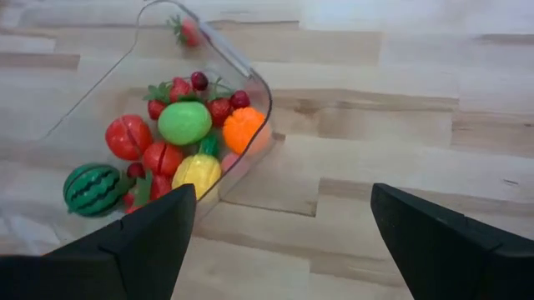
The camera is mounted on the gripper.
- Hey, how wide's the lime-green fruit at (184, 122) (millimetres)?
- The span of the lime-green fruit at (184, 122) from edge to edge is 57 mm.
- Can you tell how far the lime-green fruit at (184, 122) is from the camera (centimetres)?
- Looking through the camera, the lime-green fruit at (184, 122) is about 27.9 cm away.
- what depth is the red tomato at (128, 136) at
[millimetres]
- The range from the camera to the red tomato at (128, 136) is 300 mm.
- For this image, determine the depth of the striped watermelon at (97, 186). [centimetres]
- The striped watermelon at (97, 186) appears at a camera distance of 29.1 cm.
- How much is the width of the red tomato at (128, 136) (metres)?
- The breadth of the red tomato at (128, 136) is about 0.048 m.
